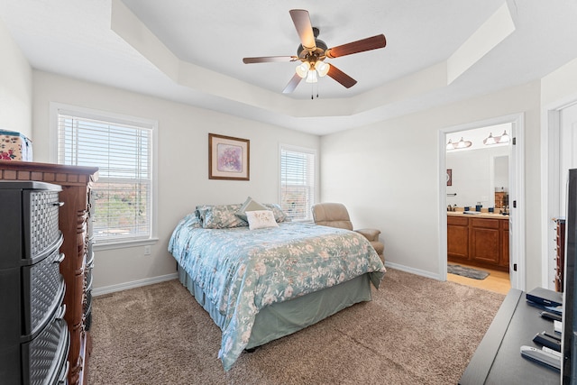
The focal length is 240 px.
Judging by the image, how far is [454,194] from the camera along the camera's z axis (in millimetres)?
5043

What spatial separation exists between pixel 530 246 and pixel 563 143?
1155 mm

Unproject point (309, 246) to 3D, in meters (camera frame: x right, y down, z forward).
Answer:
(0.19, 0.50, 2.23)

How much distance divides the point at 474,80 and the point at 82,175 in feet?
12.0

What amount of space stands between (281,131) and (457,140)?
360cm

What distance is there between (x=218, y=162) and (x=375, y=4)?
9.13ft

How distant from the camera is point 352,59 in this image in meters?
2.81

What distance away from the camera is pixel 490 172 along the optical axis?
15.3ft

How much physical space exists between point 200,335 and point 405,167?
357 cm

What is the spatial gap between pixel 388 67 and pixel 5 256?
137 inches

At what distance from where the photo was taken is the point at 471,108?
10.5 ft

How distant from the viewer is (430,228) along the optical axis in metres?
3.59

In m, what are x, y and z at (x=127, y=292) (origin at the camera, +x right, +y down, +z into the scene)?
(-1.95, 1.21, 2.95)

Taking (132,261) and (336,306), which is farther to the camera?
(132,261)

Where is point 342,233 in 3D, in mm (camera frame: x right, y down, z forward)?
(577, 446, 2615)

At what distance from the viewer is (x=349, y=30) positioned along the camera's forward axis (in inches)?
91.0

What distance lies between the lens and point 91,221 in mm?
2014

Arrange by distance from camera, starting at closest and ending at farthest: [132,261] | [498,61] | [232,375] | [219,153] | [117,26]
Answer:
[232,375], [117,26], [498,61], [132,261], [219,153]

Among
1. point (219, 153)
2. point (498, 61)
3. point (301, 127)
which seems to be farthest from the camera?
point (301, 127)

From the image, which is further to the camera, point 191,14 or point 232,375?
point 191,14

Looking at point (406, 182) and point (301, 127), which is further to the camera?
point (301, 127)

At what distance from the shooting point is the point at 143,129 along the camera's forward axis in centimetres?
323

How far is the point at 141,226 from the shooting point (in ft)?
10.5
